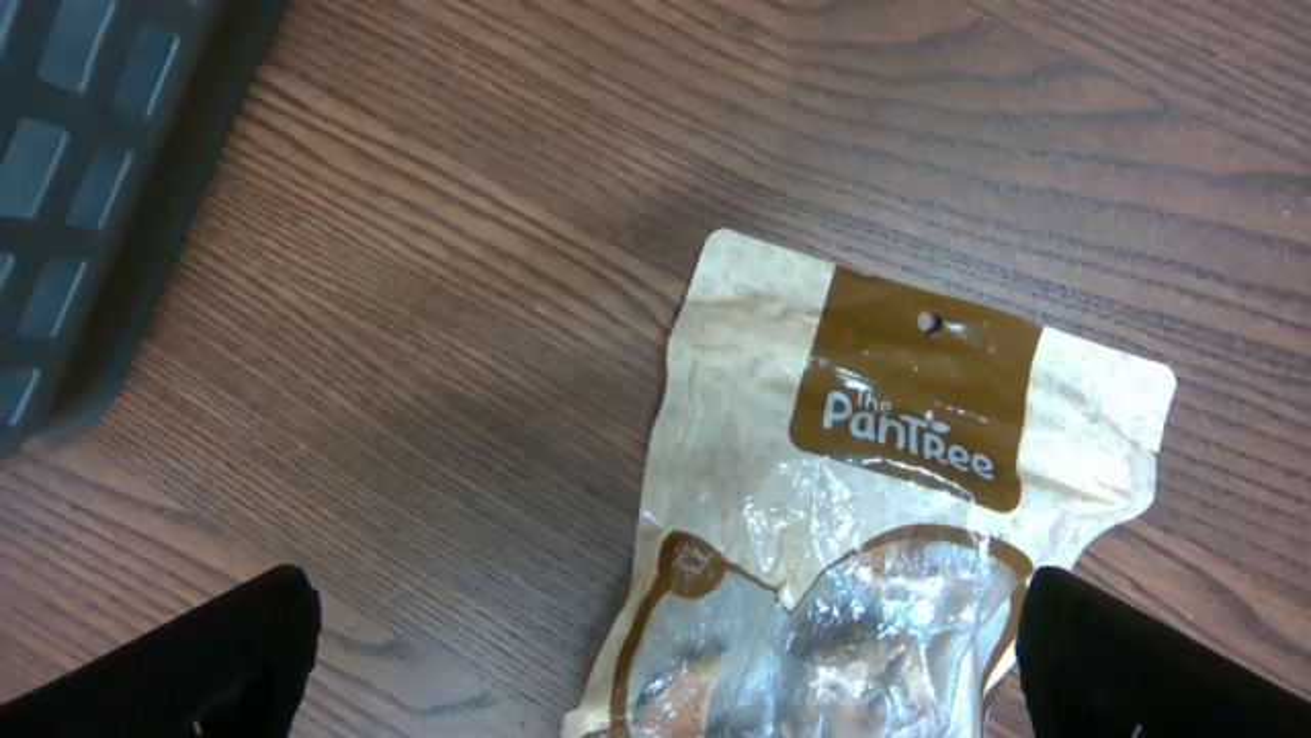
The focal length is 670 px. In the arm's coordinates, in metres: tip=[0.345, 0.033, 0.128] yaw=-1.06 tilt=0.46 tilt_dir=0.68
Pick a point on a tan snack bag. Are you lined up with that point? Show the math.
Tan snack bag: pixel (908, 441)
Where the gripper would land: (685, 475)
Gap right in the image ≈ 0.066 m
Gap up in the image ≈ 0.012 m
Image right, in the arm's axes = (cos(yaw), sin(yaw)) = (cos(-1.06), sin(-1.06)) = (0.489, -0.872)
Image up, in the arm's axes = (-sin(yaw), cos(yaw)) = (0.872, 0.489)
Move = gap right · image right + gap up · image up = 0.066 · (0.489, -0.872) + 0.012 · (0.872, 0.489) = (0.043, -0.052) m
New position = tip + move = (0.345, 0.033) + (0.043, -0.052) = (0.388, -0.019) m
Length of the move = √(0.043² + (-0.052)²) = 0.067 m
Lined up (within 0.02 m)? 0.067 ≥ 0.02, so no
